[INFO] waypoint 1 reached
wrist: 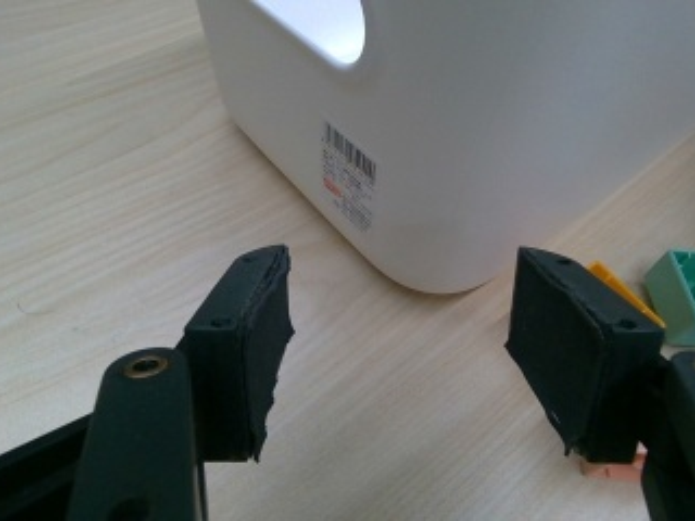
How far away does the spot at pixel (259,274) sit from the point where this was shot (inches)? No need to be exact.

4 inches

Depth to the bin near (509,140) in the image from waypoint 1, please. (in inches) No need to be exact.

5 inches

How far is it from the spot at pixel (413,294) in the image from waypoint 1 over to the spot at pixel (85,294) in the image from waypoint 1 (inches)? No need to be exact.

5 inches

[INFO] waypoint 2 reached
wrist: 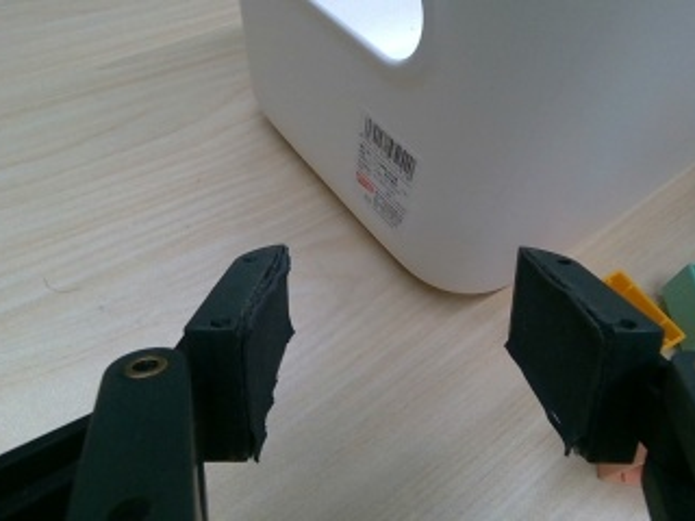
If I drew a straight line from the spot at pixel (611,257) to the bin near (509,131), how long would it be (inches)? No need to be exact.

5 inches

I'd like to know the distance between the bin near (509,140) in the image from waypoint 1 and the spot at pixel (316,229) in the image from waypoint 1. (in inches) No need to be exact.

4 inches

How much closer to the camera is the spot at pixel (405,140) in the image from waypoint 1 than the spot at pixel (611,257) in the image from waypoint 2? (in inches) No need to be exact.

3 inches

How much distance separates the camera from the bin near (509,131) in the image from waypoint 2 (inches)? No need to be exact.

5 inches

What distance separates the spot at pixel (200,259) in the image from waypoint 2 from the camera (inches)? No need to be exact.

8 inches

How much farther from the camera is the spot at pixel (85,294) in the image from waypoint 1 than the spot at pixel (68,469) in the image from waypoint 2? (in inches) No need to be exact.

5 inches

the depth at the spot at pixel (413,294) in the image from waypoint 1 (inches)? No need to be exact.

7 inches

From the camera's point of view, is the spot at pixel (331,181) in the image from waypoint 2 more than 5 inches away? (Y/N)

Y

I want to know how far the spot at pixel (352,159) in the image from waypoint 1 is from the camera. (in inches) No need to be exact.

6 inches

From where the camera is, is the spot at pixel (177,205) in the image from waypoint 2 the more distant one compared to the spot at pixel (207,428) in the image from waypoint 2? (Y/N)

Y

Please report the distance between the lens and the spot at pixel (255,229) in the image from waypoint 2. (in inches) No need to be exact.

8 inches

